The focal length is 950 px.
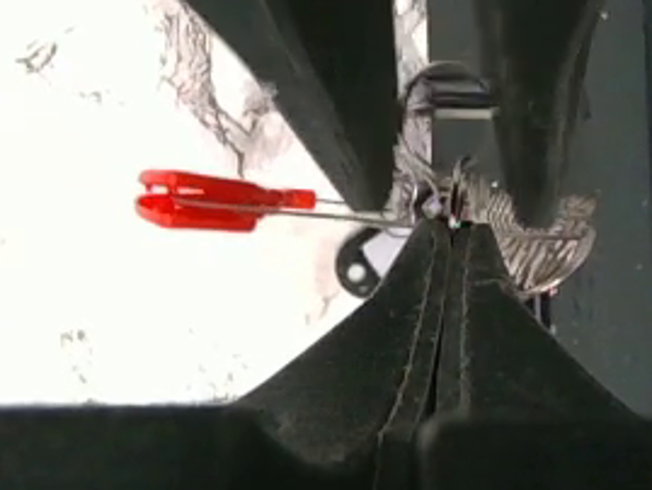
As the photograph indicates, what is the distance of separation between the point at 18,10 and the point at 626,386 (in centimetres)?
23.6

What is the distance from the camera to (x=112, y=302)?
12.52 inches

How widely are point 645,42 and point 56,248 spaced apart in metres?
0.207

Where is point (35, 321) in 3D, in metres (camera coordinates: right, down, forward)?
(-0.088, 0.022, 0.318)

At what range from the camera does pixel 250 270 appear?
0.319 meters

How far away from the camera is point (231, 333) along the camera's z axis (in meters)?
0.321

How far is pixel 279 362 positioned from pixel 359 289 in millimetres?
34

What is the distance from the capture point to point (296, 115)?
118mm

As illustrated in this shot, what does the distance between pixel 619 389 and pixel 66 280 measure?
186 millimetres

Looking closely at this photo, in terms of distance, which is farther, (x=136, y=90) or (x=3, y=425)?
(x=136, y=90)

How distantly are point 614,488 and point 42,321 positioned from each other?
302 millimetres

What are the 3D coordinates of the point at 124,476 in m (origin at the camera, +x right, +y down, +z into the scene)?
(-0.007, 0.008, 0.035)

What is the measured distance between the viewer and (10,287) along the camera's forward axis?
316 millimetres

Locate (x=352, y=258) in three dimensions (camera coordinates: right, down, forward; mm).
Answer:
(9, 4, 320)

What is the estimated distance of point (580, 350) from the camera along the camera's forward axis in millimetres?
327

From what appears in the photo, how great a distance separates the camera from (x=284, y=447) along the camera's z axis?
4.3 centimetres

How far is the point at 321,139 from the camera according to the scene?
0.399ft

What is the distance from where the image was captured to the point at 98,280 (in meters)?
0.317

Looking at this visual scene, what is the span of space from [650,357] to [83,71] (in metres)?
0.212
